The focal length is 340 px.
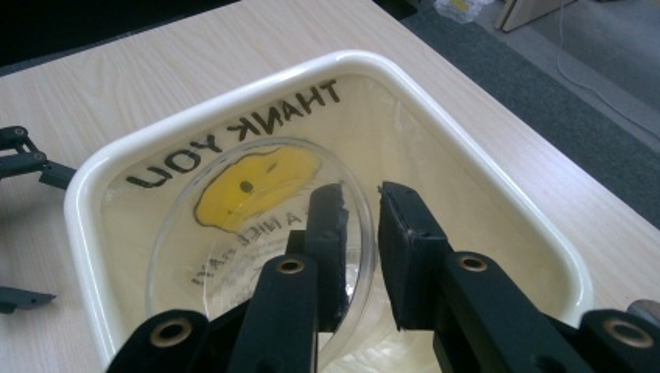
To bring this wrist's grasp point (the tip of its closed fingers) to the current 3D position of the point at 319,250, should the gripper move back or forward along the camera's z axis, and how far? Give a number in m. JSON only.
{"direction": "back", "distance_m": 0.037}

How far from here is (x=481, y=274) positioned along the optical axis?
0.07 meters

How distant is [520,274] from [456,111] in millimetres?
252

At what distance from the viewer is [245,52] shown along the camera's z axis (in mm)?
395

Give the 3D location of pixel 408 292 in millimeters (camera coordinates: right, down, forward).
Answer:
(18, 25, 78)

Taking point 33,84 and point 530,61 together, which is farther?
point 530,61

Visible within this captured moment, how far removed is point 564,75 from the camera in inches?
52.93

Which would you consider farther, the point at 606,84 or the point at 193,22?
the point at 606,84

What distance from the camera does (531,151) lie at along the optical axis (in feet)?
1.11

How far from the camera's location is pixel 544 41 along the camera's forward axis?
144.7 cm

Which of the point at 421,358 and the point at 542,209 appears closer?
the point at 421,358

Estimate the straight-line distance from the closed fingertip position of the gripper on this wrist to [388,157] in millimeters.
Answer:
94

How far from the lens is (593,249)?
0.28 metres

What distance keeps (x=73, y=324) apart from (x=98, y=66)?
27.7 cm

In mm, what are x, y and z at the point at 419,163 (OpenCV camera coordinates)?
(47, -12, 177)

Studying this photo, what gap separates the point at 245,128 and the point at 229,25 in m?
0.31

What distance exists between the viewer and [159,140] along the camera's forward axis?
0.482 feet

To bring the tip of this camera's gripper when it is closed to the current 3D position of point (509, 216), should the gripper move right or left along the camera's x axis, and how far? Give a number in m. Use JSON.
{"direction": "right", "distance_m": 0.066}

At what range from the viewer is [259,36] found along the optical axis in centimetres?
41.1

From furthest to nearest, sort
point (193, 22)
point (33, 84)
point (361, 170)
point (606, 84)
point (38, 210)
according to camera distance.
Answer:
point (606, 84) > point (193, 22) > point (33, 84) > point (38, 210) > point (361, 170)

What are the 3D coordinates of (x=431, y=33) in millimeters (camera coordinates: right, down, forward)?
(438, -655, 1440)

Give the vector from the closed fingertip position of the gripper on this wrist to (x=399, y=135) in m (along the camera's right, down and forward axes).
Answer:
(0.029, -0.034, 0.069)

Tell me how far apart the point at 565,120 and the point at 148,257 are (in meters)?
1.45

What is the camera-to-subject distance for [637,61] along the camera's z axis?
1407 millimetres

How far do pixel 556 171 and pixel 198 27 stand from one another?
432 mm

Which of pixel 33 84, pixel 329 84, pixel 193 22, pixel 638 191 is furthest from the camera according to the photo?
pixel 638 191

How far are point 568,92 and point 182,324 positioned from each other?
1.61 meters
